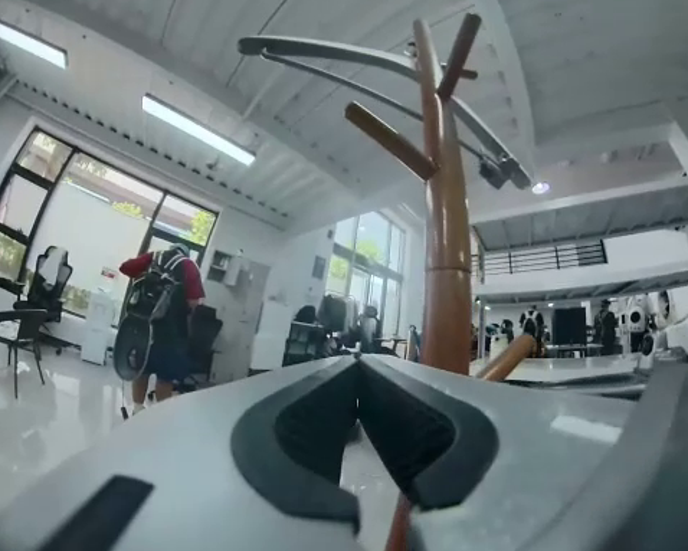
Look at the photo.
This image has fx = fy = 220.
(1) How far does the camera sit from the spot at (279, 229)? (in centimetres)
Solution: 396.0 cm
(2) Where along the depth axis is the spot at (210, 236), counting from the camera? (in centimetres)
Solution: 321.2 cm
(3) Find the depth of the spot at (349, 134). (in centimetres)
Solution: 190.4 cm
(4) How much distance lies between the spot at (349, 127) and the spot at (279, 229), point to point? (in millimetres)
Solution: 2550 mm
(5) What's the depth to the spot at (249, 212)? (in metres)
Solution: 3.564 m
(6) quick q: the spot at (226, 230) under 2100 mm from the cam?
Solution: no
